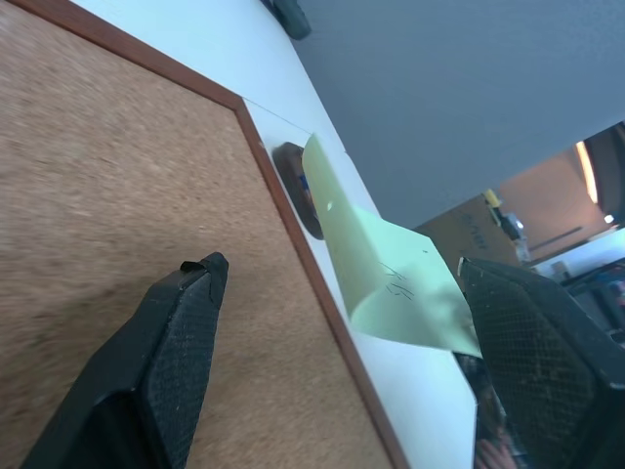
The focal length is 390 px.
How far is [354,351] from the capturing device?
239mm

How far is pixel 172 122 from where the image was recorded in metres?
0.19

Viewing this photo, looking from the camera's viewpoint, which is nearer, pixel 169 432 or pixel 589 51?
pixel 169 432

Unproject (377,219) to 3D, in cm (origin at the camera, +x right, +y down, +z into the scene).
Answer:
(2.4, -0.7, 14.5)

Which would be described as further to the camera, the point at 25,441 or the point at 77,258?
the point at 77,258

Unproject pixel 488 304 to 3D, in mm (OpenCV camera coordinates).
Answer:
(42, 16, 91)

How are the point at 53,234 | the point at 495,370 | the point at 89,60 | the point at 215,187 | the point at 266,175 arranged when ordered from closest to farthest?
the point at 495,370 < the point at 53,234 < the point at 89,60 < the point at 215,187 < the point at 266,175

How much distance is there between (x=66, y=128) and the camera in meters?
0.13

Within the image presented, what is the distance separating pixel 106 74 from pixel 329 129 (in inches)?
16.91

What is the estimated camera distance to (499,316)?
3.35 inches

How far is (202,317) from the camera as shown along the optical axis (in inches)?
3.48

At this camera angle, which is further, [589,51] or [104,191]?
[589,51]

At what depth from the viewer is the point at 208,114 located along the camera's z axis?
228 millimetres

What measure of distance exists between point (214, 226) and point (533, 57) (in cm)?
60.7

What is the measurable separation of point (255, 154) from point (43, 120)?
0.466 feet

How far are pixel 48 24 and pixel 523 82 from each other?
628 millimetres

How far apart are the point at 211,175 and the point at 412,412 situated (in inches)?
9.17

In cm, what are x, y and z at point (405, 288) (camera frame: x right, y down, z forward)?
(2.5, 1.3, 10.4)

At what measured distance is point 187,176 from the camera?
0.18 m

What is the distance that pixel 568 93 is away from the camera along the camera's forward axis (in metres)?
0.56

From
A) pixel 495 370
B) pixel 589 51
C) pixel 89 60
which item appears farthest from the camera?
pixel 589 51

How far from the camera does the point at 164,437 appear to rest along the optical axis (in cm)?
6.2

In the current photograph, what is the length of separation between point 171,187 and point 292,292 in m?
0.09
